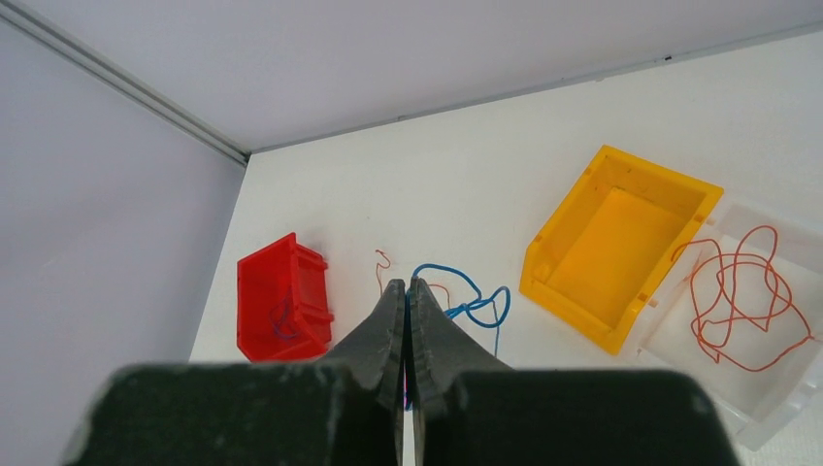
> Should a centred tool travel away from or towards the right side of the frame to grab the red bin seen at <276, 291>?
away from
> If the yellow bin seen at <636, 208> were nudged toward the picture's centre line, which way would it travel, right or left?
left
